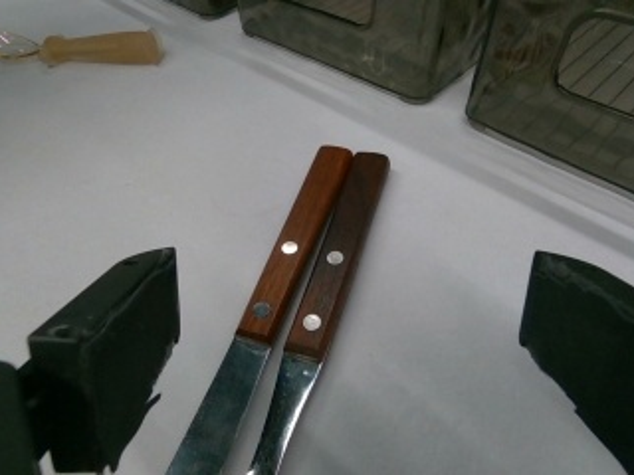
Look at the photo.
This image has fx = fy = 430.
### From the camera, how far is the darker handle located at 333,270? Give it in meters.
approx. 0.150 m

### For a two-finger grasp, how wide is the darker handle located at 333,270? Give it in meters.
approx. 0.013 m

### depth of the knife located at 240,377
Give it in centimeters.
approx. 13.1 cm

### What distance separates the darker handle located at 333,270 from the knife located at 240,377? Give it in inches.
approx. 1.8 in

